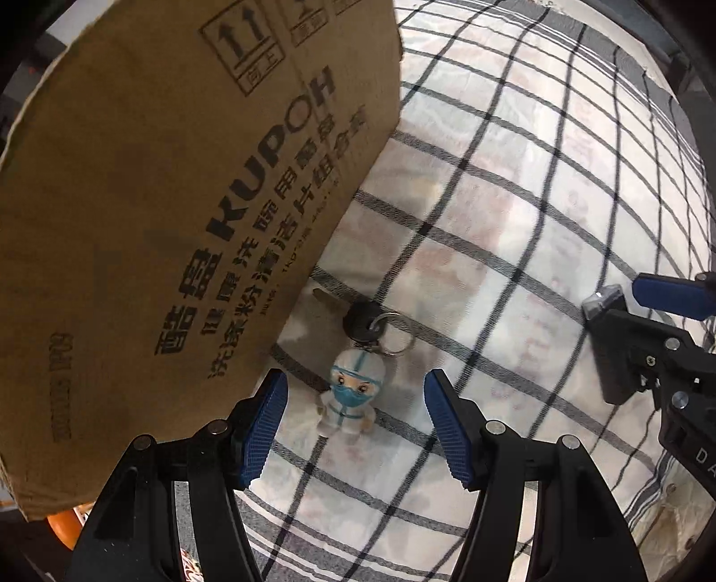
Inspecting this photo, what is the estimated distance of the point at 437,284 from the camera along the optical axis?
140 mm

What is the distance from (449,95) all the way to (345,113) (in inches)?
4.45

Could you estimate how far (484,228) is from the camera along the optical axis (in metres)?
0.14

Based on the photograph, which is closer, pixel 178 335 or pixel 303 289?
pixel 178 335

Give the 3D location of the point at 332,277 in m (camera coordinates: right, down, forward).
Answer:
(-0.012, -0.015, 0.151)

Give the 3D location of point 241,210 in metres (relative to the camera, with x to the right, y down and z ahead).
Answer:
(-0.034, -0.029, 0.076)

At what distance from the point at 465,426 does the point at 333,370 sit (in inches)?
2.56

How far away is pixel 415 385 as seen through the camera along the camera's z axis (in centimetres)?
13.8

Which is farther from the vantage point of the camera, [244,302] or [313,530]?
[313,530]

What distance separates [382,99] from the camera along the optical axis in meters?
0.12

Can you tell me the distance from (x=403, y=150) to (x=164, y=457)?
0.624ft

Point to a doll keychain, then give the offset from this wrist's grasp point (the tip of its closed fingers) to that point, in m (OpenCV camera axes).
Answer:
(351,393), offset (-0.001, 0.005, -0.012)

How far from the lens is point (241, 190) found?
0.07m

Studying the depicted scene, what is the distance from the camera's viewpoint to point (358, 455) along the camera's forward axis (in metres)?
0.14

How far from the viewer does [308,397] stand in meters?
0.15

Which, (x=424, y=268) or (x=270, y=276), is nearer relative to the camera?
(x=270, y=276)

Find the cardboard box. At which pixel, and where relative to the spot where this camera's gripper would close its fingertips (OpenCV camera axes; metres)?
(179, 200), offset (-0.041, -0.059, -0.079)

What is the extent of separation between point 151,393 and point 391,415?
0.12 meters

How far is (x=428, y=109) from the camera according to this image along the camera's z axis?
0.15 m
